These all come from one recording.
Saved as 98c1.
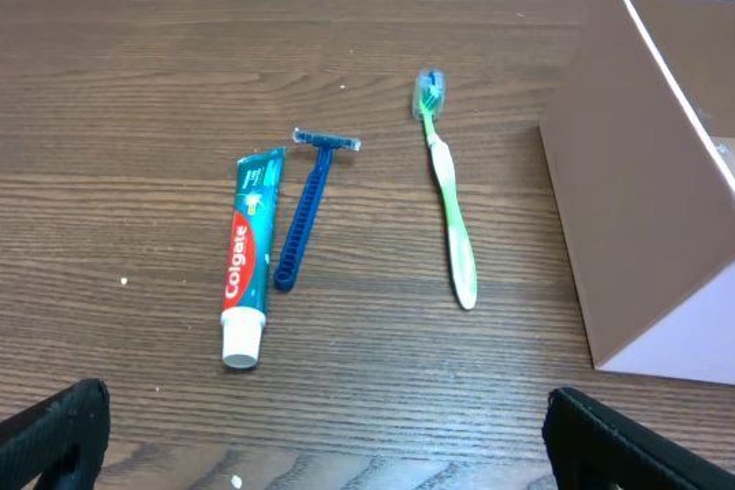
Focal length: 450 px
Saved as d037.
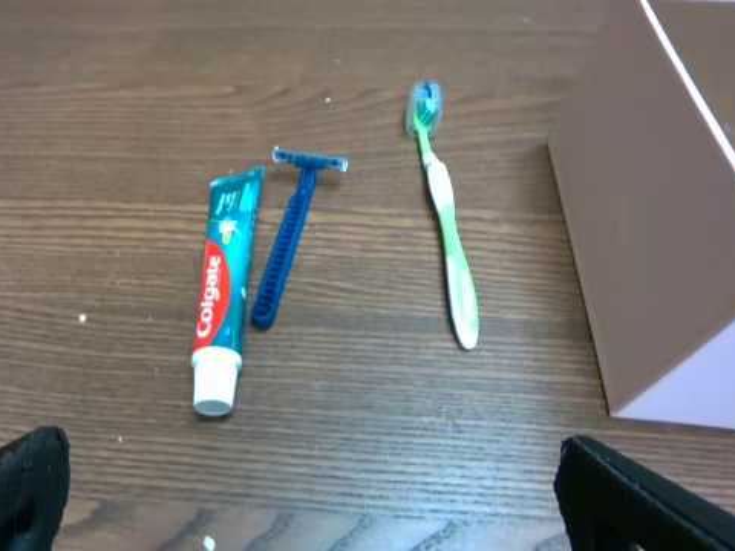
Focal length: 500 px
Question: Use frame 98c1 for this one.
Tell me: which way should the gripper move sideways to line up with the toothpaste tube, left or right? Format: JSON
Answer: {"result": "left"}

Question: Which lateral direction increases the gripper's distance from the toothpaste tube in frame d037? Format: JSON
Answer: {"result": "right"}

